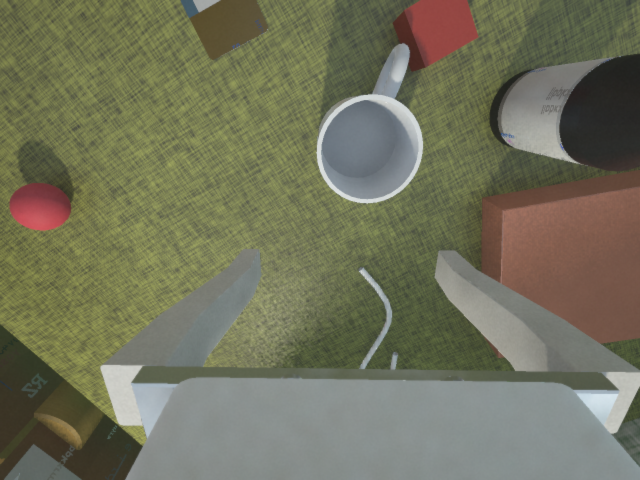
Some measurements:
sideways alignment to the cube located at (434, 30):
Right by 2.6 inches
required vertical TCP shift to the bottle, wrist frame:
Up by 2.4 inches
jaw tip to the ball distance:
11.4 inches
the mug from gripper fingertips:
7.1 inches
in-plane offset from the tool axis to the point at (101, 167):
Left by 8.6 inches; up by 0.4 inches
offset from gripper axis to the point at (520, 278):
Right by 6.7 inches; down by 3.3 inches
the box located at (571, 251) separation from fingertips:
10.2 inches
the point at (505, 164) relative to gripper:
Right by 6.1 inches; up by 0.5 inches; forward by 7.2 inches
